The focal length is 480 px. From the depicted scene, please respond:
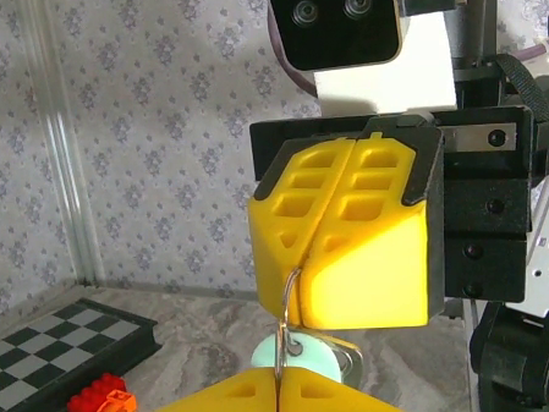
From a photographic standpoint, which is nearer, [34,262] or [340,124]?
[340,124]

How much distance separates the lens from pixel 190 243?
0.916 m

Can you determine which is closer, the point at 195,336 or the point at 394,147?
the point at 394,147

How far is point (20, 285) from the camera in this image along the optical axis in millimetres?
851

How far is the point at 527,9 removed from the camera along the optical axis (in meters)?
0.640

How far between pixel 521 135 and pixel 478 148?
0.045 ft

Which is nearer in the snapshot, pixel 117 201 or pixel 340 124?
pixel 340 124

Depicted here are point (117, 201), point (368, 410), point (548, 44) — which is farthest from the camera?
point (117, 201)

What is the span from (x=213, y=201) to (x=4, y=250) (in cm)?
37.2

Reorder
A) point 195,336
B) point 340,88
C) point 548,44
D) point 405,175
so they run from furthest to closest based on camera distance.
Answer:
point 195,336 → point 548,44 → point 340,88 → point 405,175

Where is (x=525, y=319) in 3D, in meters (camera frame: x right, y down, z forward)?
(0.215, 0.098, 0.409)

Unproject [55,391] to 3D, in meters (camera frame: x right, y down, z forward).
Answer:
(-0.260, 0.221, 0.557)

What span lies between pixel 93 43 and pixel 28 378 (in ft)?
1.890

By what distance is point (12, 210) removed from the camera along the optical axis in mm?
837

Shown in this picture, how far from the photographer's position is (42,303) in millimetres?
895

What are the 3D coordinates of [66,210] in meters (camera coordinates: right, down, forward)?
(-0.414, 0.010, 0.947)

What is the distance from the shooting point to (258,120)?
0.805 metres

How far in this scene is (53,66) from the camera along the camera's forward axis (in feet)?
2.906

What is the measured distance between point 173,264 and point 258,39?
454 millimetres

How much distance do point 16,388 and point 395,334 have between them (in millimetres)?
495

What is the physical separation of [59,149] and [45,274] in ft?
0.790

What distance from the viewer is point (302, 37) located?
0.169m

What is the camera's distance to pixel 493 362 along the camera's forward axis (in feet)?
1.364
